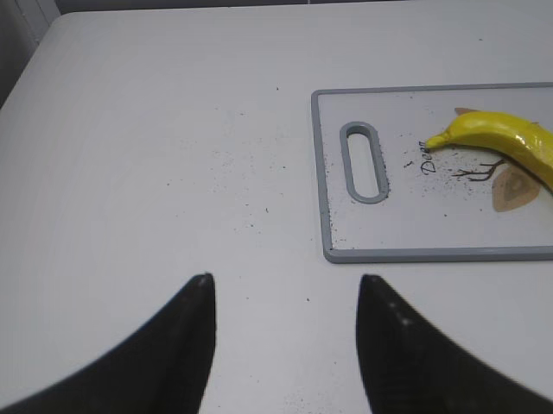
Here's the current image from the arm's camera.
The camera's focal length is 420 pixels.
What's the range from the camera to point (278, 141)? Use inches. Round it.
About 18 inches
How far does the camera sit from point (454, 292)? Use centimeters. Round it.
About 35 centimeters
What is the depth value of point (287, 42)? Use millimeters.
About 571 millimeters
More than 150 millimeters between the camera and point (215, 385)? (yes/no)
Yes
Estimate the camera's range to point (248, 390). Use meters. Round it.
About 0.31 meters
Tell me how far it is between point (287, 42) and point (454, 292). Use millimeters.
About 385 millimeters
